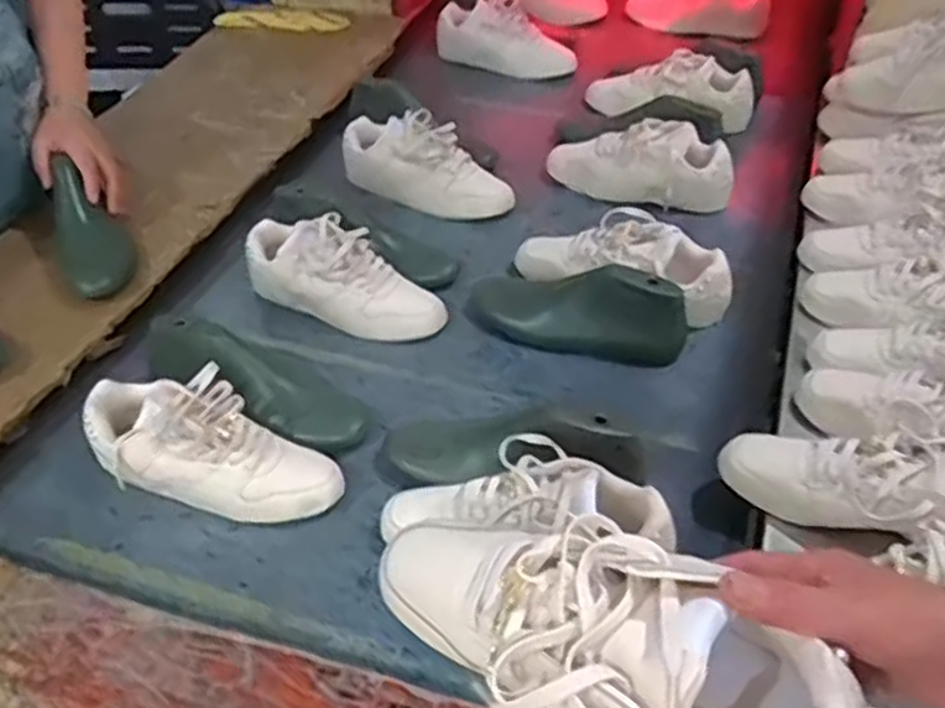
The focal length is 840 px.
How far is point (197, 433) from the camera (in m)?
0.780
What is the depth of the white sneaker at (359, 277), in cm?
105.3
